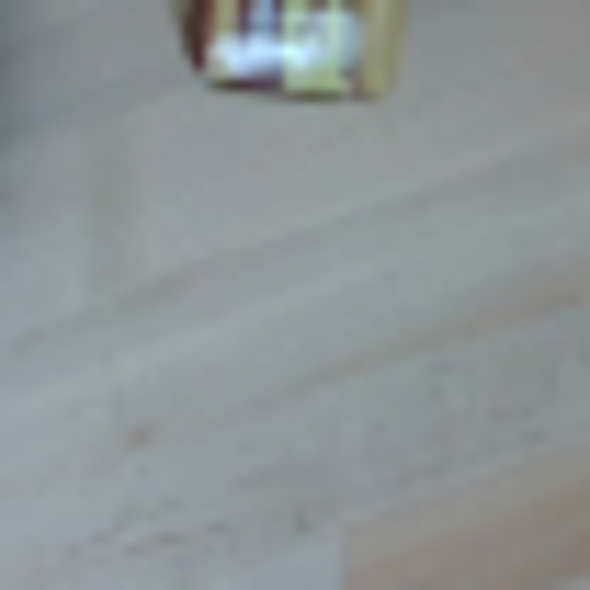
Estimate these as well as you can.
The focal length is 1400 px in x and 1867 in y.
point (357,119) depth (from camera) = 0.421 m
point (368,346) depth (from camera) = 0.440 m
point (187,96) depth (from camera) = 0.418 m
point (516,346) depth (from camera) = 0.448 m
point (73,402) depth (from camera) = 0.435 m
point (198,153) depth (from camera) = 0.422 m
